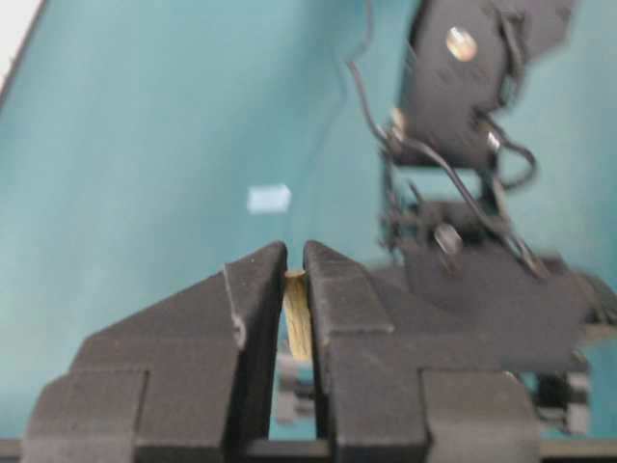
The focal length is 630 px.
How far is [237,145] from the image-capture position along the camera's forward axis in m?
0.46

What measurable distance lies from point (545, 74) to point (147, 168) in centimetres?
31.7

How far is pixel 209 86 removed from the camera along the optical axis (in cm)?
48.8

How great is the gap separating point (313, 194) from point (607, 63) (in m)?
0.27

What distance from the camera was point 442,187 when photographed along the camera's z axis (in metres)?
0.44

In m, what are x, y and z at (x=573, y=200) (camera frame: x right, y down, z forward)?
(0.189, -0.028, 0.441)

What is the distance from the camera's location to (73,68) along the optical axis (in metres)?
0.50

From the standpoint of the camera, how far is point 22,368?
380 millimetres

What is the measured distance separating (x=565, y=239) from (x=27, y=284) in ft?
1.18

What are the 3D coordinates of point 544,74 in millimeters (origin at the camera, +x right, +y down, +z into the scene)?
(190, -131, 497)

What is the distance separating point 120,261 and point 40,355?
0.08 metres

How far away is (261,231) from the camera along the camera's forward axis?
0.42 metres

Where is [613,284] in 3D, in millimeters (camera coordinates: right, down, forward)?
(202, 29, 409)

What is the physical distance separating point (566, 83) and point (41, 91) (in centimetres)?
41.2

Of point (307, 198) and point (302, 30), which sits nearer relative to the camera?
point (307, 198)

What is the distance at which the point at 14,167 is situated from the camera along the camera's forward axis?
45.3cm

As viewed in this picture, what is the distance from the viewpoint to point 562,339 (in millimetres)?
225

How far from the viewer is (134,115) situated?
0.48 meters

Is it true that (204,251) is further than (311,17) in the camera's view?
No

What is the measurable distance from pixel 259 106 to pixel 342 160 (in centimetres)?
8.0

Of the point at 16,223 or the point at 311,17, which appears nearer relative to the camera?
the point at 16,223
